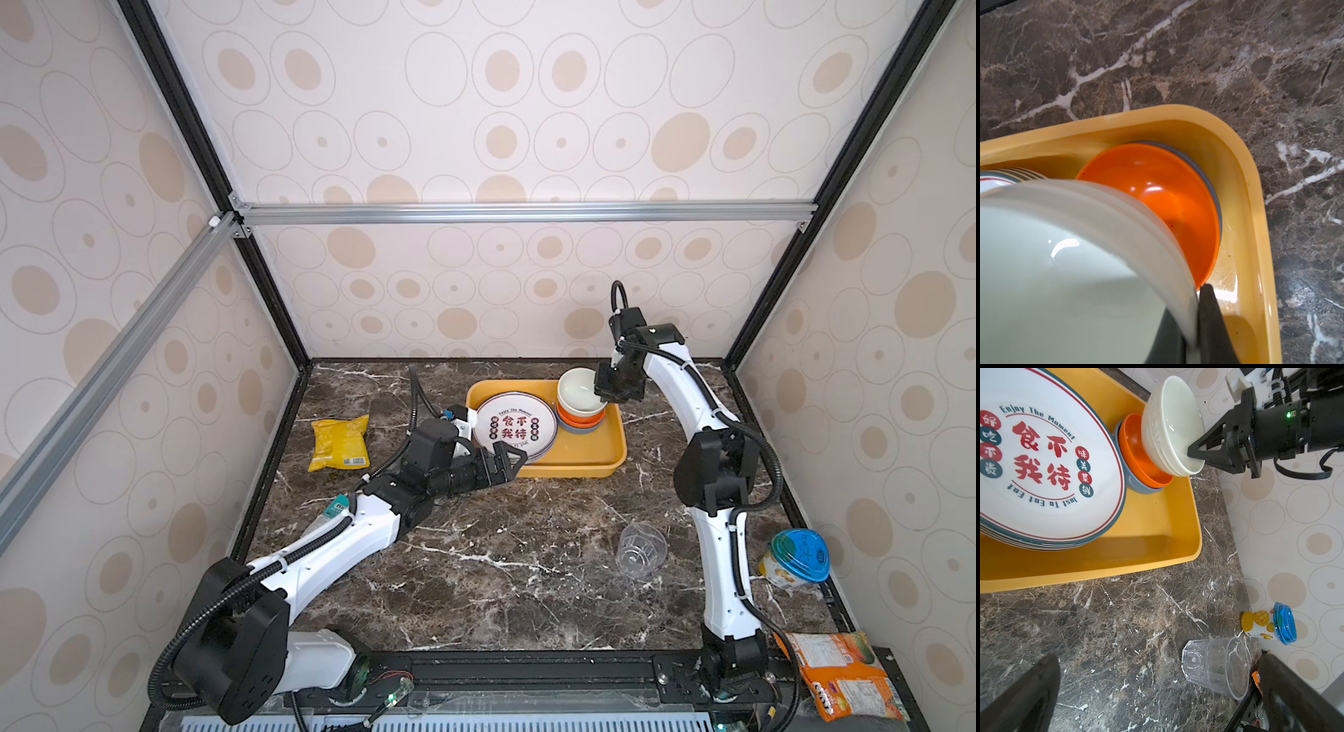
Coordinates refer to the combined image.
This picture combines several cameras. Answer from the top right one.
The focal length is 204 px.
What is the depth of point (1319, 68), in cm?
16.0
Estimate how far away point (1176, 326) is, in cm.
6.8
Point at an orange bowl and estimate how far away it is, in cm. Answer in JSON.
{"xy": [1163, 201], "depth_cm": 17.2}
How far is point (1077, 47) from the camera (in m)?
0.194
